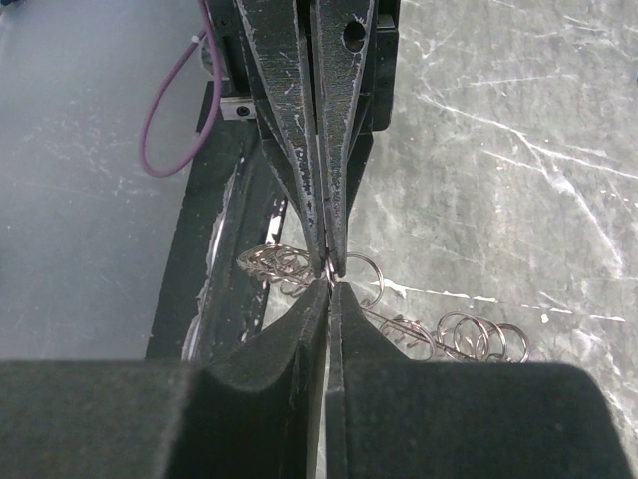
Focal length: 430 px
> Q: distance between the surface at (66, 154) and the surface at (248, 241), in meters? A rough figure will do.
Around 0.28 meters, point to point.
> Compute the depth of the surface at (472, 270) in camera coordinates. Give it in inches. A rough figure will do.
Roughly 15 inches.
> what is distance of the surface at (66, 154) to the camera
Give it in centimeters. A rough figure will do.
The depth is 56 centimeters.
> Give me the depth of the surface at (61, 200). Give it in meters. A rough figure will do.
It's roughly 0.54 meters from the lens.
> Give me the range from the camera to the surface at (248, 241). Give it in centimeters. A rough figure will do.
About 45 centimeters.
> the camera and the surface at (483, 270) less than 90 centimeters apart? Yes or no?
yes
